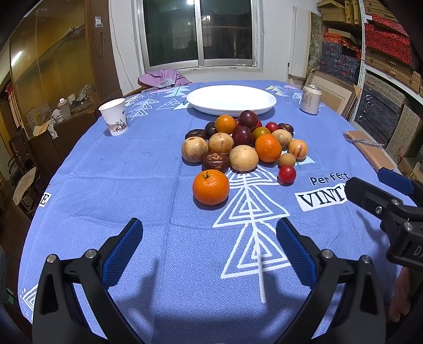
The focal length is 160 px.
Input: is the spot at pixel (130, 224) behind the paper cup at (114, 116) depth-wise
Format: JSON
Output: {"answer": false}
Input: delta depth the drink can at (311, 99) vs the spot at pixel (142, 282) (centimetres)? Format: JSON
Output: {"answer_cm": 25.6}
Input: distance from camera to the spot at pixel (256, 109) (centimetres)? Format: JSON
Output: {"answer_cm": 33.9}
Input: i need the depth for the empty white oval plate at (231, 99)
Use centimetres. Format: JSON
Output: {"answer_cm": 47.9}
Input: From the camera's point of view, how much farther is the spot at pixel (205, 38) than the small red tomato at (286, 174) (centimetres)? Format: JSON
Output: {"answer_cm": 93.5}
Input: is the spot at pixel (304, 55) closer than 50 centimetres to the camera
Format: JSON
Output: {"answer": false}
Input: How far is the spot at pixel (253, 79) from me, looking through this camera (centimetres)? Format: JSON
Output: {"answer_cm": 137.3}
